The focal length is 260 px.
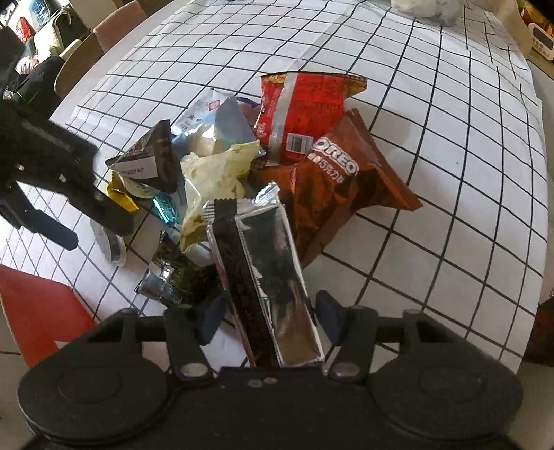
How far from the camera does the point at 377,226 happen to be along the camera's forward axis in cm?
17.9

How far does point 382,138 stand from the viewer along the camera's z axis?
0.20 metres

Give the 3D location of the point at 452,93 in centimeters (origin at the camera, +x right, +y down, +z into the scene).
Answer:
(20.2, -16.1, 20.4)

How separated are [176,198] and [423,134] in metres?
0.23

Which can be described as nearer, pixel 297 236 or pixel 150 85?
pixel 297 236

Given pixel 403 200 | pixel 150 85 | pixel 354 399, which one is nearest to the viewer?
pixel 354 399

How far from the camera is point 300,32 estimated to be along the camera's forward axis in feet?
0.87

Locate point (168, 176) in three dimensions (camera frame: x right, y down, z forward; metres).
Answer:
(-0.089, -0.051, 0.202)

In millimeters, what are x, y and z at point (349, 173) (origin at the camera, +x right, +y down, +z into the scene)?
(42, -34, 134)

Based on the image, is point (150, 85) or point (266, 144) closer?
point (266, 144)

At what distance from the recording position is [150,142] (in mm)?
183

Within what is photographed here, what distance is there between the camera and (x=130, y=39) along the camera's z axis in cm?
36.1

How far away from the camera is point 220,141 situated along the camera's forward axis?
18.4 cm

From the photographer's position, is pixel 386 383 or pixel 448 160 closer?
pixel 386 383

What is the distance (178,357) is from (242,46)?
354 millimetres

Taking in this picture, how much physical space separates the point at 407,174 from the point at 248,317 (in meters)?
0.16

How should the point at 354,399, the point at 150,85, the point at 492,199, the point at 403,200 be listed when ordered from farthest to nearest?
the point at 150,85, the point at 492,199, the point at 403,200, the point at 354,399

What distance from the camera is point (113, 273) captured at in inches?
8.03

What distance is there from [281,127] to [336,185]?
3.13 inches

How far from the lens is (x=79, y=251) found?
219 mm

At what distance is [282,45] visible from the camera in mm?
259

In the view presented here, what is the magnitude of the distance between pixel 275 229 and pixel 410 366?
0.10 metres

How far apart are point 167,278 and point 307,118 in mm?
156
